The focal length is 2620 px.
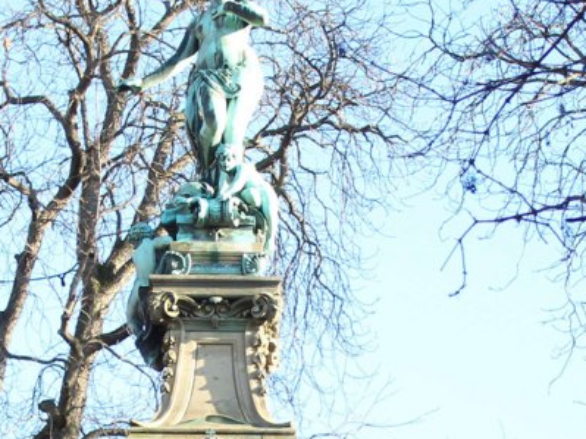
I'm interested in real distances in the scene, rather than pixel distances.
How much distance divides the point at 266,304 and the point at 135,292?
0.83m

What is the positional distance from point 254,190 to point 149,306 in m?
1.07

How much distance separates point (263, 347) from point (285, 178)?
8561 mm

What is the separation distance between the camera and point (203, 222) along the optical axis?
15117 mm

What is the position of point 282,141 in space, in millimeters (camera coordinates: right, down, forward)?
(-91, -688, 23115)

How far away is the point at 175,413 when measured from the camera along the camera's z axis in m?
14.5

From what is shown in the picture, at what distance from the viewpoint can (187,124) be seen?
51.5ft

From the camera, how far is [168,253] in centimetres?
1491

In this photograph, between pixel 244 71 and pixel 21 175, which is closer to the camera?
pixel 244 71

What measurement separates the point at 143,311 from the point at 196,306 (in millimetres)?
419

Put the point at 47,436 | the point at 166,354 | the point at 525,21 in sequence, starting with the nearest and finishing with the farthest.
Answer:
the point at 525,21, the point at 166,354, the point at 47,436

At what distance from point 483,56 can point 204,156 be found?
20.2ft

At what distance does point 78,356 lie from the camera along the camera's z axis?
2199 cm

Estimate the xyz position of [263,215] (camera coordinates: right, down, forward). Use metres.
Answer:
(-0.17, -0.03, 15.26)

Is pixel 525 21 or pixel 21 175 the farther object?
pixel 21 175

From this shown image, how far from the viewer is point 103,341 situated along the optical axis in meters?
22.2

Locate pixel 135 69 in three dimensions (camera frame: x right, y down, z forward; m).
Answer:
(-1.41, -1.34, 23.45)

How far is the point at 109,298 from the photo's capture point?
22.8m

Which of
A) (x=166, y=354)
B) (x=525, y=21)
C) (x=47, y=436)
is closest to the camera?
(x=525, y=21)

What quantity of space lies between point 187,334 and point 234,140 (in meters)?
1.35

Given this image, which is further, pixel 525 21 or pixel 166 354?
pixel 166 354

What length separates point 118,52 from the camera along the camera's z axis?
2332 cm

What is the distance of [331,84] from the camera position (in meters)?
23.2
